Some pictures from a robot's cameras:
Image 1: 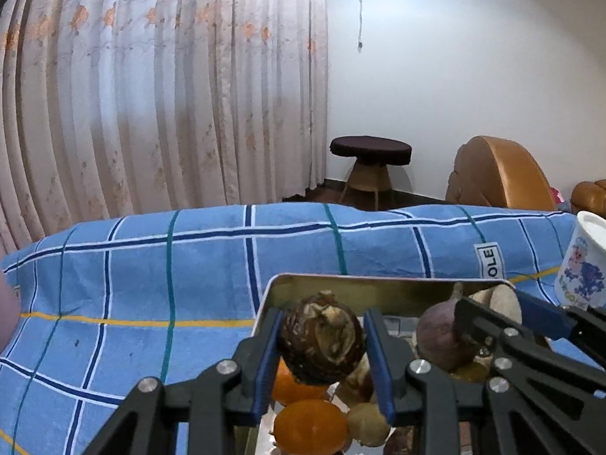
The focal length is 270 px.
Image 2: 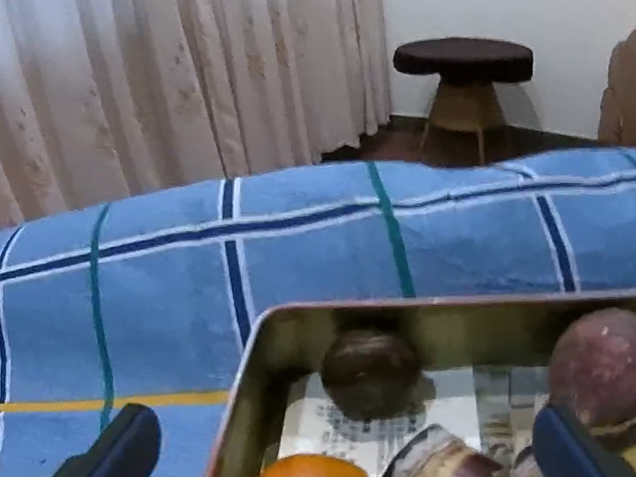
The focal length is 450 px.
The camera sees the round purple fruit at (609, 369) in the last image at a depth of 13.4 cm.
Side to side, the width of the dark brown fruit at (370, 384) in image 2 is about 3.9 cm.
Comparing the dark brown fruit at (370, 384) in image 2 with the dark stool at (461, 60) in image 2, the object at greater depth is the dark stool.
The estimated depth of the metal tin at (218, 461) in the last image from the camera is 12.3 cm.
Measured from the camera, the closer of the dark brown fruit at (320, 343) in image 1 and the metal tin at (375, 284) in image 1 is the dark brown fruit.
